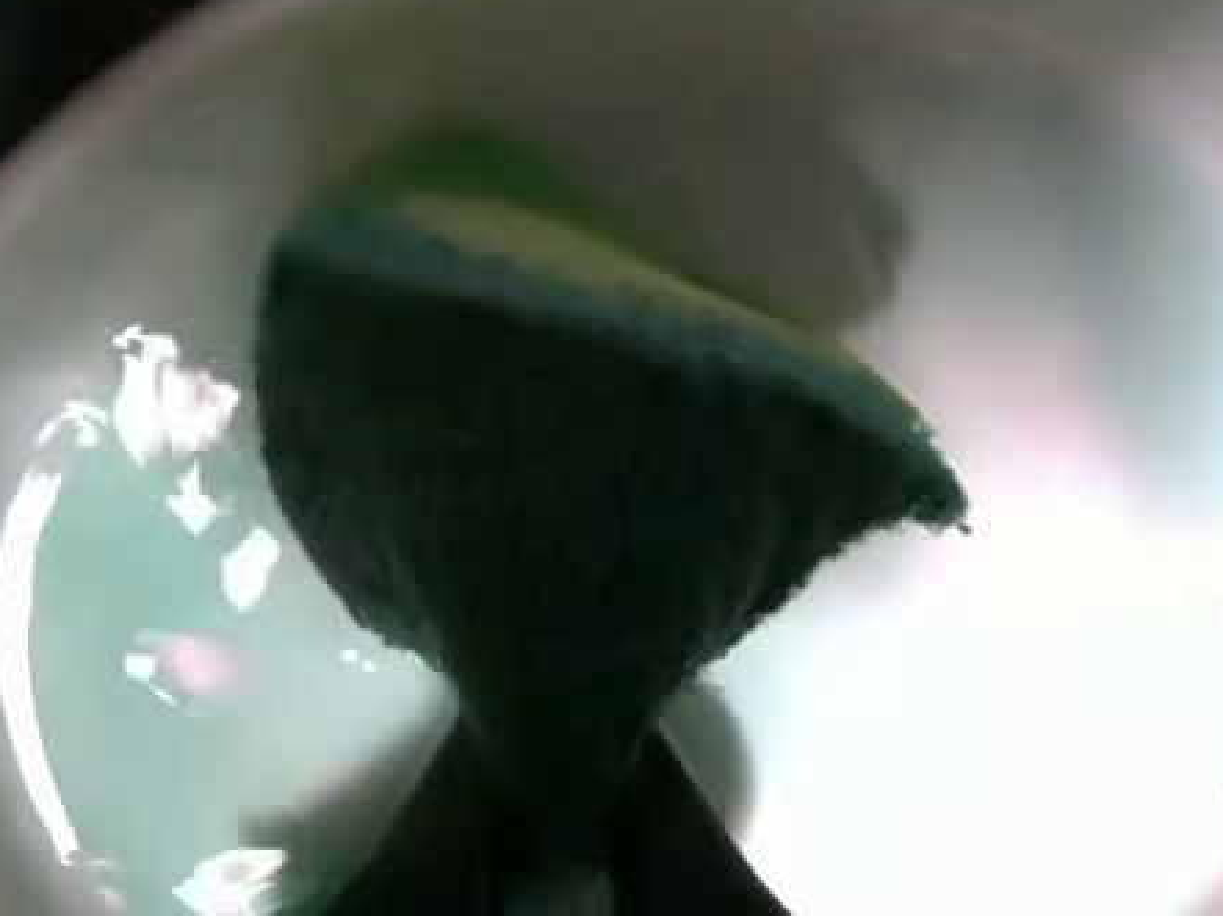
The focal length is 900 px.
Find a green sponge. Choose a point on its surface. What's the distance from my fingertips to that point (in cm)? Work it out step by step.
Where the fingertips would meet: at (547, 738), depth: about 9.5 cm
Green sponge: at (582, 458), depth: about 7.6 cm
Forward = object depth - fingertip depth = 7.6 - 9.5 = -1.9 cm
Right of the fingertips: about 0.3 cm
Down from the fingertips: about -3.1 cm
Distance = sqrt(forward^2 + right^2 + down^2) = sqrt((-1.9)^2 + 0.3^2 + (-3.1)^2) = 3.6 cm
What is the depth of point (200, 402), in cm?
8.7
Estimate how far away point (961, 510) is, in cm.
10.0
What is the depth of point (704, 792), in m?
0.111
